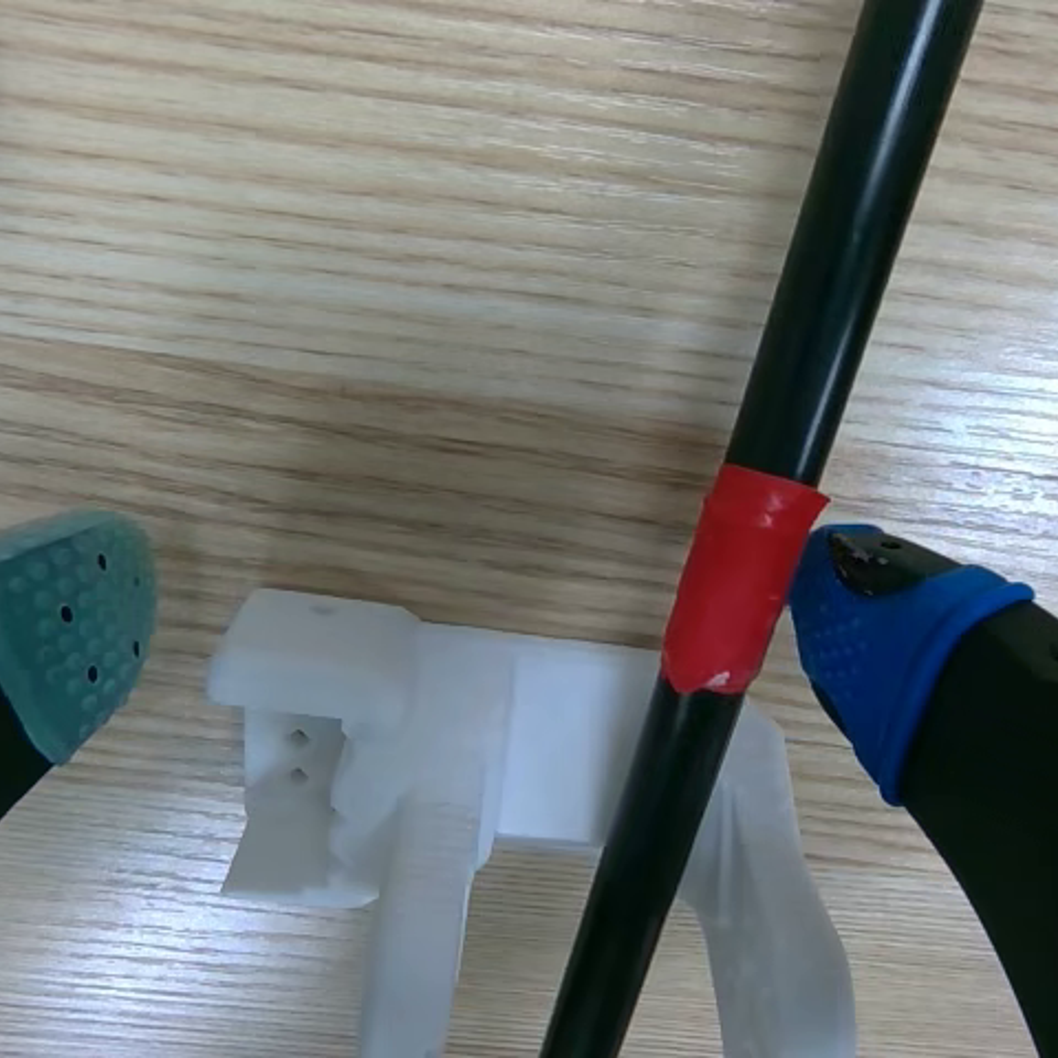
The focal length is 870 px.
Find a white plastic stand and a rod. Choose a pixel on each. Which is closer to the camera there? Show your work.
White plastic stand: at (413, 743), depth ≈ 12.7 cm
Rod: at (907, 42), depth ≈ 9.2 cm
Comparison: 9.2 < 12.7
Closer to the camera: rod
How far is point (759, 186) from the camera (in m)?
0.119
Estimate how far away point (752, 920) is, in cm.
11.1
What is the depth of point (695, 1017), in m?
0.192
